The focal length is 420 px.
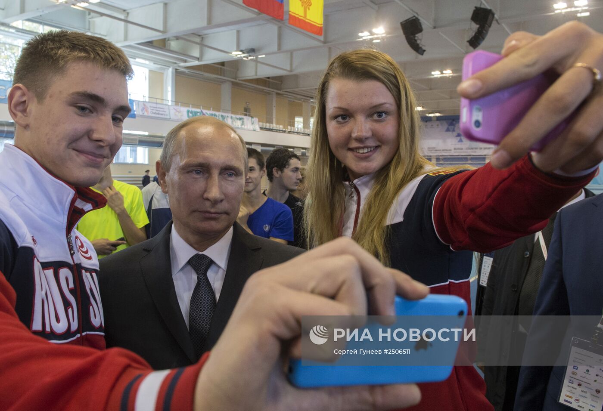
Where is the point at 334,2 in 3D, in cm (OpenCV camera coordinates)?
(86, -522, 1067)

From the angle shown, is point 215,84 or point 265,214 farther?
point 215,84

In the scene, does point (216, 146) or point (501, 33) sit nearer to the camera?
point (216, 146)

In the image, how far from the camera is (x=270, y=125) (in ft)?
63.3

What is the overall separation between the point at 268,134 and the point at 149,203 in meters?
10.6

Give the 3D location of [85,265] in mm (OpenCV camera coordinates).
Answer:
(-642, 178, 1234)

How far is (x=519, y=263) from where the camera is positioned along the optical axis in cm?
280

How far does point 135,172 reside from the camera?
15.9 meters

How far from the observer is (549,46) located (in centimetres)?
52

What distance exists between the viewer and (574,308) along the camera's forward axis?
5.10 ft

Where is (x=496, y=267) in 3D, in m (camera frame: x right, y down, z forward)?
(1.47, 0.47, 3.13)

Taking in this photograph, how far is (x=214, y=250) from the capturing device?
61.4 inches

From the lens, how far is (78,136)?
116 centimetres

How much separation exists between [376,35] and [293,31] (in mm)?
3031

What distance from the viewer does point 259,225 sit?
392 cm

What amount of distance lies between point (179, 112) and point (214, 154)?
35.4ft

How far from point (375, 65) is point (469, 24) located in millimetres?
10352

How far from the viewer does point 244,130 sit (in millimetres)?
13383

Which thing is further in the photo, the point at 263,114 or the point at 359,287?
the point at 263,114

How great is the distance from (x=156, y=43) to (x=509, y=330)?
1650 cm

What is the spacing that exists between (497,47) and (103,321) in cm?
1422

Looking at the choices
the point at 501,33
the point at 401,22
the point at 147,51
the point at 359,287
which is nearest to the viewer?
the point at 359,287

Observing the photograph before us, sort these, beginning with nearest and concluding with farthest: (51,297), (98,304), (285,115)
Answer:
(51,297) → (98,304) → (285,115)
